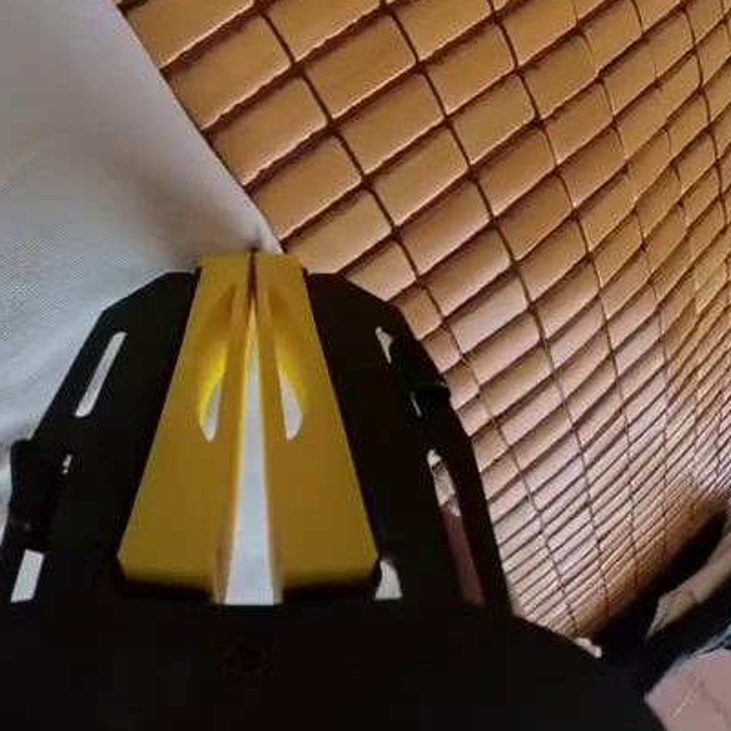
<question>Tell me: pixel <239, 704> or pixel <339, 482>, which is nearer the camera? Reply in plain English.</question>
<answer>Pixel <239, 704>.</answer>
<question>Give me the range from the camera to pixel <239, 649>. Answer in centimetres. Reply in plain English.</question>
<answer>Depth: 5.1 cm.</answer>
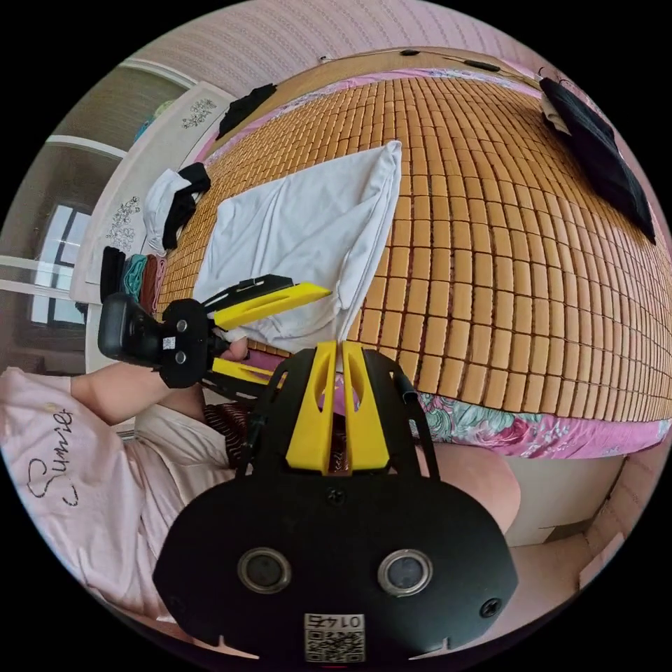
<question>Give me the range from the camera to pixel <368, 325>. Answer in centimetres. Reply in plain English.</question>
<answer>Depth: 23.1 cm.</answer>
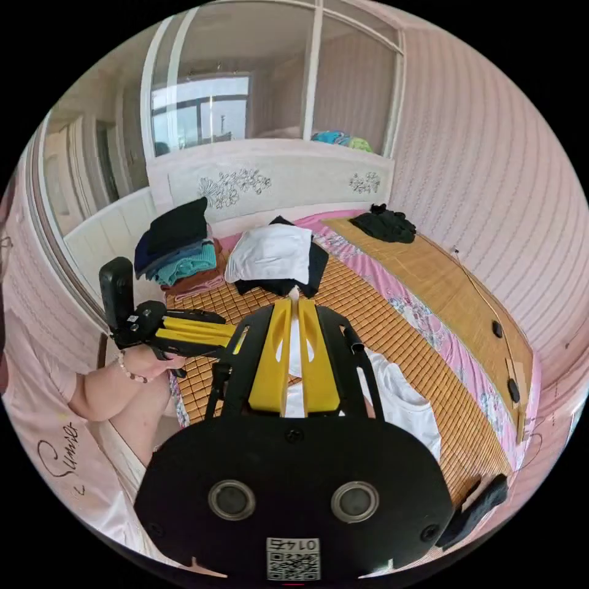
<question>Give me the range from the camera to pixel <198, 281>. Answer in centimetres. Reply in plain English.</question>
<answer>Depth: 62.9 cm.</answer>
